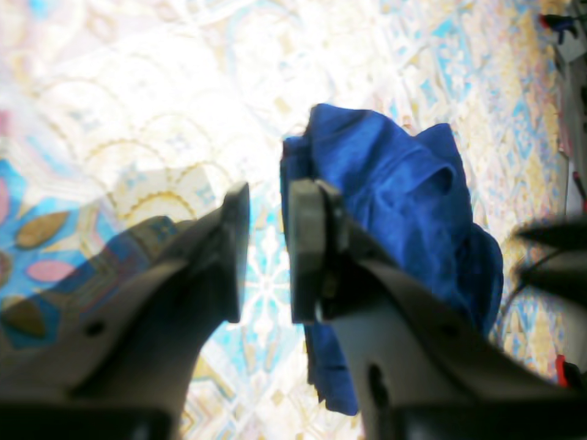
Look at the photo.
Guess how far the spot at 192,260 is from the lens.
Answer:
The estimated depth of the spot at 192,260 from the camera is 8.1 centimetres.
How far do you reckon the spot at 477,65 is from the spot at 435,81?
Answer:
From the spot at 477,65 to the spot at 435,81 it is 14.1 centimetres.
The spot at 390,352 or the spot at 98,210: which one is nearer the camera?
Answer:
From the camera's viewpoint, the closer of the spot at 390,352 and the spot at 98,210 is the spot at 390,352.
